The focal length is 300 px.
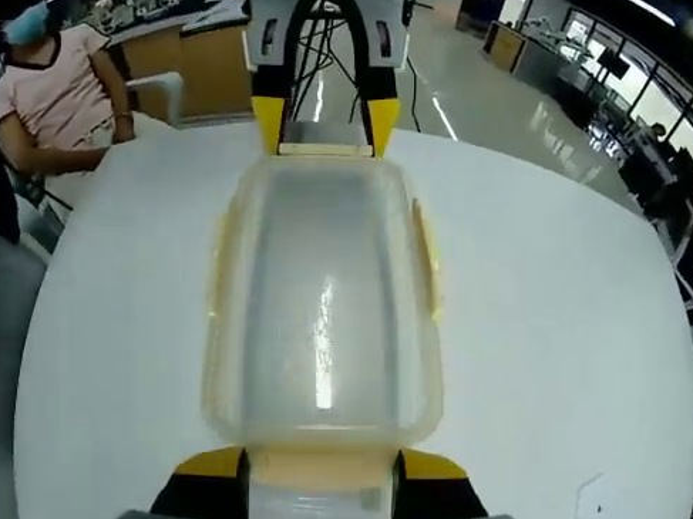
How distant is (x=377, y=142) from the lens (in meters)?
0.197

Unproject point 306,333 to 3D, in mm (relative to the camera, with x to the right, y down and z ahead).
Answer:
(-27, 50, 196)

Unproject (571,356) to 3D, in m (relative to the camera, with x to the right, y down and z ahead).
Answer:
(0.245, 0.090, 0.242)

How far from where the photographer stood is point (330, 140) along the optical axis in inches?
13.85

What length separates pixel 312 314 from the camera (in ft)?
0.666

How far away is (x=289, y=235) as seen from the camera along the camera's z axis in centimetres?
23.5

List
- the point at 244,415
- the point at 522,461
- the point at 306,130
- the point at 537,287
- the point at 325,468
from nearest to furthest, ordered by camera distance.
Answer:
the point at 325,468 → the point at 244,415 → the point at 522,461 → the point at 537,287 → the point at 306,130

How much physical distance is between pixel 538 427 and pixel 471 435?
0.257 feet

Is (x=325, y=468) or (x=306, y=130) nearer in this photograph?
(x=325, y=468)

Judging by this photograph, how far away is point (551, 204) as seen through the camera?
0.370 metres

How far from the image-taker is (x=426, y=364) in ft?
0.666

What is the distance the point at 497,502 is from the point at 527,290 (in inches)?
8.18

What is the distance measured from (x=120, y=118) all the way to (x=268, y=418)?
0.854 metres

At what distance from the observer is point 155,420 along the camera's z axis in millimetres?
164

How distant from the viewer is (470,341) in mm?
234

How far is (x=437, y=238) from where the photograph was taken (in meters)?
0.289

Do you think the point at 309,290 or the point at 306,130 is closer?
the point at 309,290

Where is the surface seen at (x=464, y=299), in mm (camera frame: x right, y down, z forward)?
(108, 33, 256)

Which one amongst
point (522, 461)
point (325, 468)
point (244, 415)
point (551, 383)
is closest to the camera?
point (325, 468)

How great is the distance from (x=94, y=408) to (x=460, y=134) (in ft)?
7.356

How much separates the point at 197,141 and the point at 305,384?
1.070ft

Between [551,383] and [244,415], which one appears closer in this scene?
[244,415]

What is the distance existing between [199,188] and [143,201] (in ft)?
0.225
